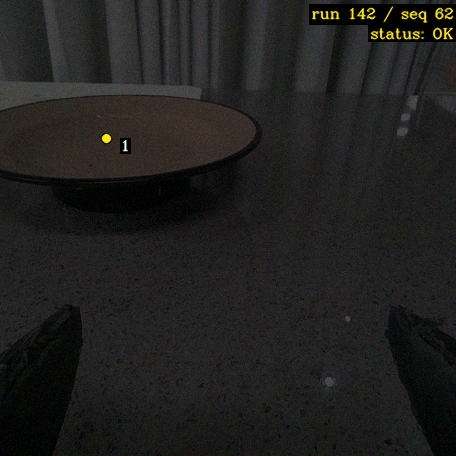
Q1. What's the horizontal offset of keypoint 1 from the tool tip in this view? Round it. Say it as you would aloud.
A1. left: four inches

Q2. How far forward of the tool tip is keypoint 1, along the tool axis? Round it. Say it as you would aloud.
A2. eleven inches

